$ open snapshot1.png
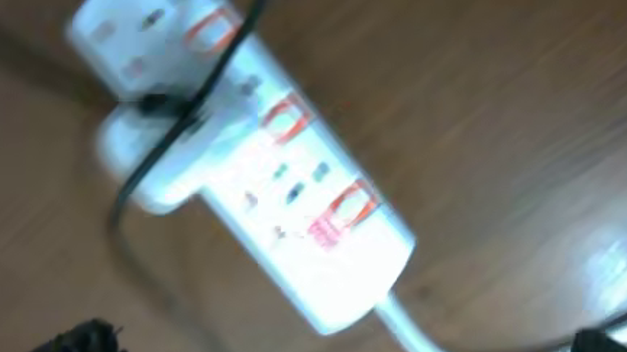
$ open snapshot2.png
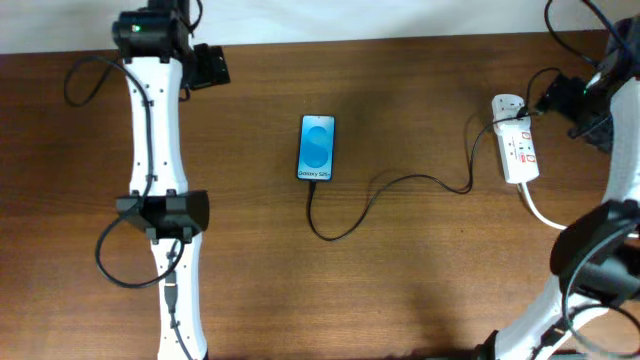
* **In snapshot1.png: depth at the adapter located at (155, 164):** 21.4cm.
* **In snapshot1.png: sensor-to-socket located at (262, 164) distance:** 23.8cm.
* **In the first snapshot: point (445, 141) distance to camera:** 25.2cm.
